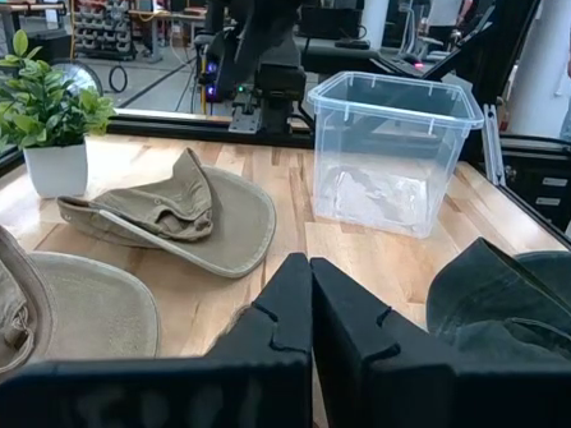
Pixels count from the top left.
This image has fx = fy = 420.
After a vertical cut through the gripper's center, which piece, left or right, should I keep to get rid of the tan hat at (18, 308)?
right

If air were blown at the tan hat from the photo's middle outward, which way would the tan hat be pushed, left or right?
left

